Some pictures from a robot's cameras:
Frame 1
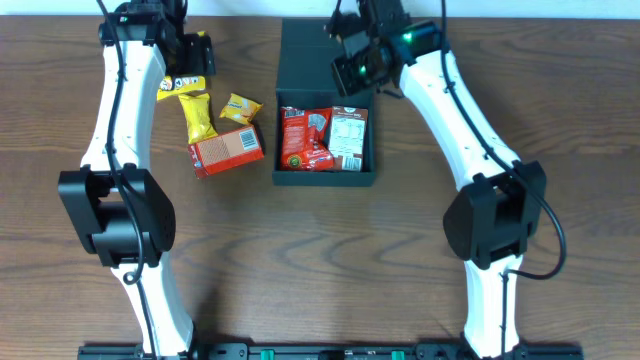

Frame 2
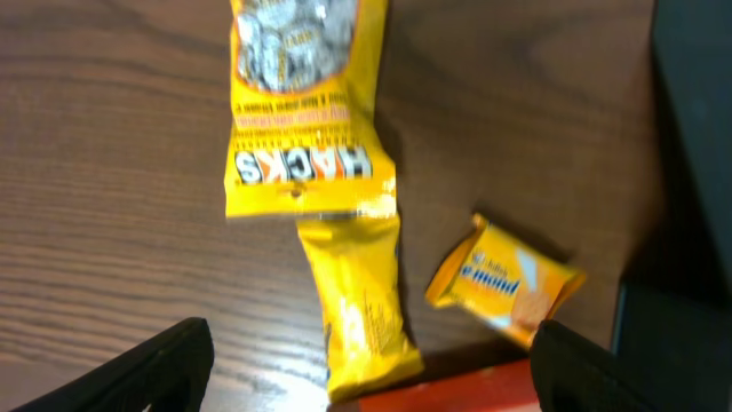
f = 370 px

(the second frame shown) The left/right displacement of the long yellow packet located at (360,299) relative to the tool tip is 0.4 cm left.
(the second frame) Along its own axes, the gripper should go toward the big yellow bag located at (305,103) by 3.8 cm left and 3.0 cm up.
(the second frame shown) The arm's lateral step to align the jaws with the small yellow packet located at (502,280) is 8.2 cm right.
